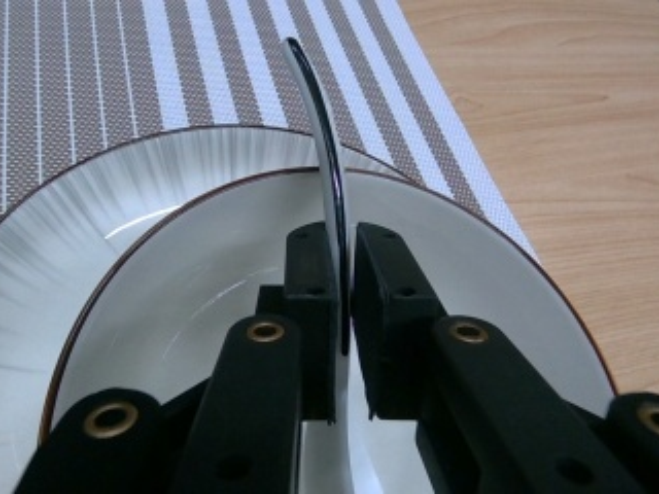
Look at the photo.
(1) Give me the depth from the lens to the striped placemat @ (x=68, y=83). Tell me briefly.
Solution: About 19.5 centimetres.
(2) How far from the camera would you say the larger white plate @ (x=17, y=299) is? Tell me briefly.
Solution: Close to 12.9 centimetres.
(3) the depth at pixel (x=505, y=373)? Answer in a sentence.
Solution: Its depth is about 6.4 centimetres.
